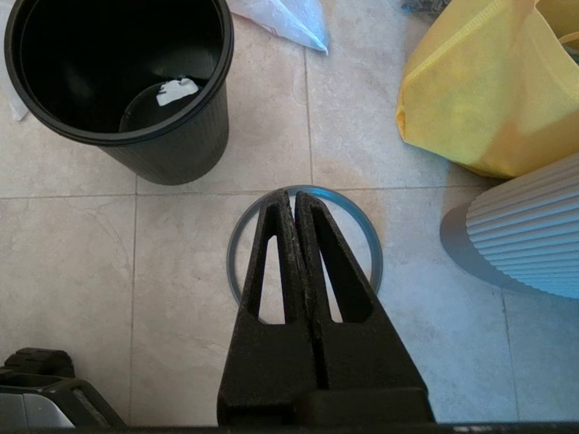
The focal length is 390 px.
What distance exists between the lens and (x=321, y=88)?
69.9cm

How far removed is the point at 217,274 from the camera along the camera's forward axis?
2.088 feet

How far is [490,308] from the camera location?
0.660 meters

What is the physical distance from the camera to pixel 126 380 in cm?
59.6

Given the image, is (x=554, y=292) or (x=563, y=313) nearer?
(x=554, y=292)

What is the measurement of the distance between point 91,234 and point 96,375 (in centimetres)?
23.2

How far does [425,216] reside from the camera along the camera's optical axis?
674 millimetres

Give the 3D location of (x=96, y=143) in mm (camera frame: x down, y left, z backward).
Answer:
(-80, 208, -397)

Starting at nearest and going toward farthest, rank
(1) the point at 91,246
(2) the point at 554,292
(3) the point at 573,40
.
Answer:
(3) the point at 573,40, (2) the point at 554,292, (1) the point at 91,246

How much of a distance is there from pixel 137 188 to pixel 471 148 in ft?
1.784

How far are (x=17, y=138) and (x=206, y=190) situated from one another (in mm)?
362

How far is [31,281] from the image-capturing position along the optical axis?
611mm

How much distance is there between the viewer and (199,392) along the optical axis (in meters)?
0.602

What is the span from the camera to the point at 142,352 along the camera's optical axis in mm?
605

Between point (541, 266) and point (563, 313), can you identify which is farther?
point (563, 313)

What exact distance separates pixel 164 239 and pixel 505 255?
51.5cm

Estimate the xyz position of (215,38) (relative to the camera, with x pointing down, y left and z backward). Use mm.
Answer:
(-243, 102, -514)
